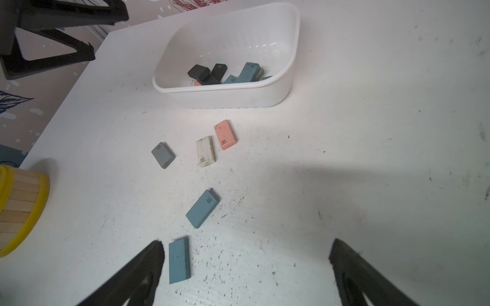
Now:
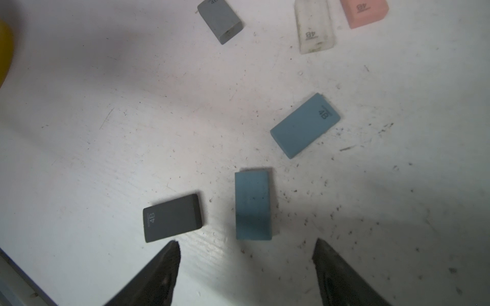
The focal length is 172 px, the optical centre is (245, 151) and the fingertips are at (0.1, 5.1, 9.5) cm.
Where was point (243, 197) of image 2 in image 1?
[172, 257]
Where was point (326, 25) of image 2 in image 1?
[209, 153]
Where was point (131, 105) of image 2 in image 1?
[117, 214]
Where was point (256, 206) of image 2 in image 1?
[178, 261]
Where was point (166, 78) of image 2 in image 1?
[136, 194]
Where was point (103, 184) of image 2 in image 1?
[99, 269]
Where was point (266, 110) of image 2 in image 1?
[186, 202]
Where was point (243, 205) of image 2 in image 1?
[172, 262]
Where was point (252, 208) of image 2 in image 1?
[177, 263]
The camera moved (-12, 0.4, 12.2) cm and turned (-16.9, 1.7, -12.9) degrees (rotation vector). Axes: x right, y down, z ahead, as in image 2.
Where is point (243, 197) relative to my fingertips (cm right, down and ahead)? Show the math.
In image 1: (172, 257)
Lens distortion: small
Corrected for the turn = (172, 257) rotated by (16.9, -1.7, 12.9) degrees = (160, 181)
Disparity in x = 160 − 243 = -83 px
Pixels from centre = 160 − 245 = -85 px
Depth = (focal length × move right − pixels from centre × move ahead) / disparity = (172 × (-12) − (-85) × 12.2) / (-83) = (-2064 − (-1037)) / (-83) = -1027 / (-83) = 12.4 cm
Right of the camera ≈ -0.1 cm
Down from the camera ≈ 3.1 cm
Offset = (right, down, depth) − fingertips = (-0.1, 3.1, 12.4) − (0.1, 5.1, 9.5) = (-0.2, -2.0, 2.9) cm
Is that point where the fingertips would close? no
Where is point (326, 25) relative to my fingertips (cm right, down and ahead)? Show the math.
In image 1: (209, 153)
Lens distortion: small
Corrected for the turn = (209, 153) rotated by (16.9, -1.7, 12.9) degrees = (208, 92)
Disparity in x = 208 − 326 = -118 px
Pixels from centre = 208 − 245 = -37 px
Depth = (focal length × move right − pixels from centre × move ahead) / disparity = (172 × (-12) − (-37) × 12.2) / (-118) = (-2064 − (-451.4)) / (-118) = -1612.6 / (-118) = 13.7 cm
Right of the camera ≈ 6.4 cm
Down from the camera ≈ -9.4 cm
Offset = (right, down, depth) − fingertips = (6.4, -9.4, 13.7) − (0.1, 5.1, 9.5) = (6.3, -14.5, 4.2) cm
Is that point where the fingertips would close? no
